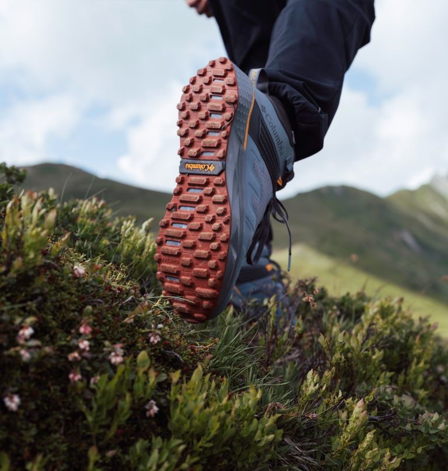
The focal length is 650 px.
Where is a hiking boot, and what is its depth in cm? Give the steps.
Pixel: (222, 186)
Edges: (194, 321), (243, 73)
Size in pixels = sqrt((243 - 194)^2 + (321 - 73)^2) = 253 px
True size ≈ 27.5 cm
Distance = focal length * true size / size in pixels = 650 * 27.5 / 253 = 70.7 cm
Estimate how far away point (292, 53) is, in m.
0.814
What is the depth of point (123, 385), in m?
0.529
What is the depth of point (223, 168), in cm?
69.7
